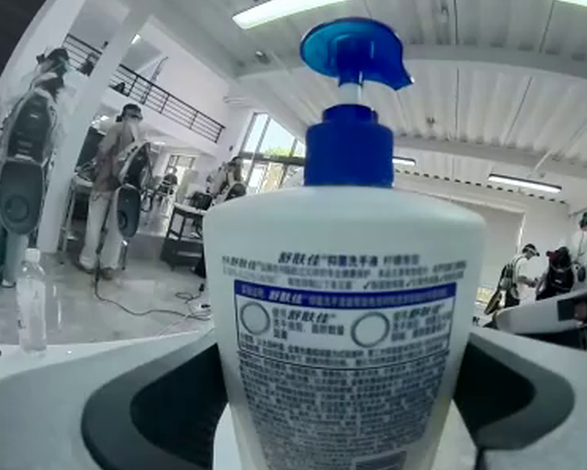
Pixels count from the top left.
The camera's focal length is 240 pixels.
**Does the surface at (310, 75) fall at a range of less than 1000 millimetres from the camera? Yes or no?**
no

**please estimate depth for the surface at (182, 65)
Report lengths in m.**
6.982 metres

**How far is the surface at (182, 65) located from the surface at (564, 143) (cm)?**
1013.8 centimetres

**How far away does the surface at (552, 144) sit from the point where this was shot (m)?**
1.831 metres

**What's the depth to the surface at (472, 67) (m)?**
1.366 metres

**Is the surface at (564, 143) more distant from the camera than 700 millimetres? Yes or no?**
yes

